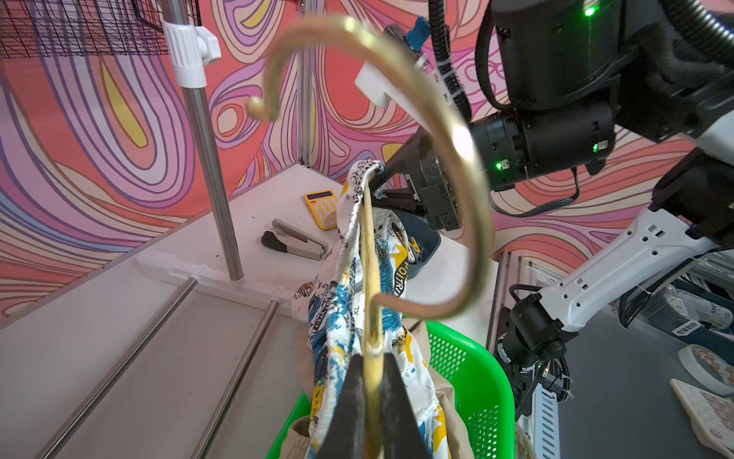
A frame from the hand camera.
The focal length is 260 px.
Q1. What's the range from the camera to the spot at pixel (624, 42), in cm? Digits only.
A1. 15.5

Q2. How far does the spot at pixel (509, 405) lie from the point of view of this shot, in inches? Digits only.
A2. 13.8

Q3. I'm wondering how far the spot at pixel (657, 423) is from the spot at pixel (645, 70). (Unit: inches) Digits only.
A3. 24.7

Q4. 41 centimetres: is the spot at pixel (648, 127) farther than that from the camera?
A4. no

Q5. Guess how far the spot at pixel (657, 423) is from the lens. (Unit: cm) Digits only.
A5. 46.5

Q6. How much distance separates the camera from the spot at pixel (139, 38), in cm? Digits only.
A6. 43.8

